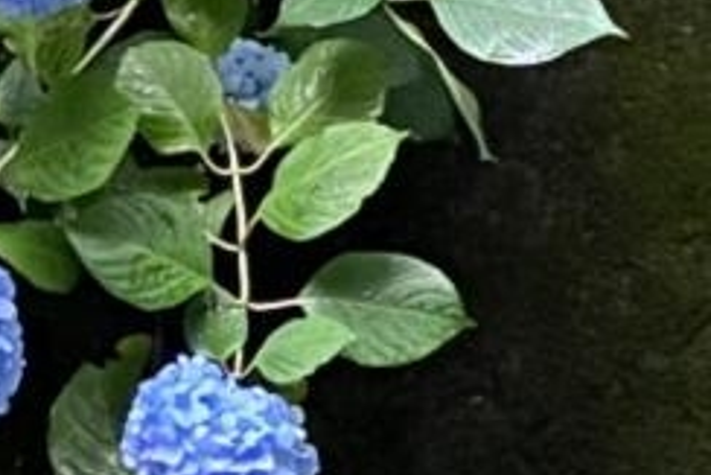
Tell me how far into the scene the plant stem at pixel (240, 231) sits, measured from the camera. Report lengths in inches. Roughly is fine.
The plant stem at pixel (240, 231) sits about 78 in away.
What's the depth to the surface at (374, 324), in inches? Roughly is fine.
It's about 78 in away.
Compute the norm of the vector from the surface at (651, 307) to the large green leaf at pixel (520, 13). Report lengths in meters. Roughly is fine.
About 0.24 m, straight-line.
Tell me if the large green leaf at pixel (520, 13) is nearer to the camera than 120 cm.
no
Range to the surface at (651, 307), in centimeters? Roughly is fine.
Roughly 211 cm from the viewpoint.
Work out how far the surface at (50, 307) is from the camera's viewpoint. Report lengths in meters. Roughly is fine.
I'd say 2.11 m.
